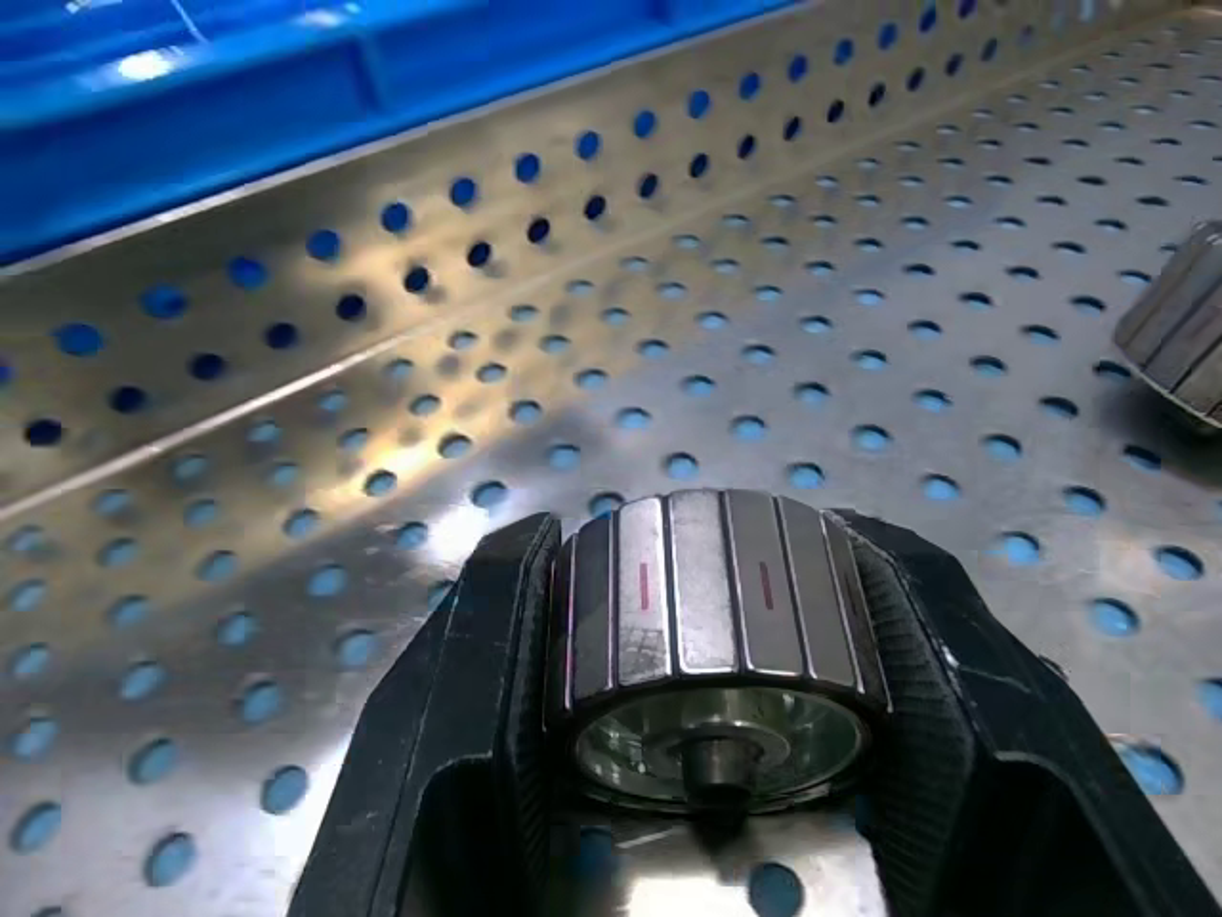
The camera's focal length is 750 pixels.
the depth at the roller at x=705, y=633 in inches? 2.8 inches.
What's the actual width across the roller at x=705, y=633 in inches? 1.3 inches.
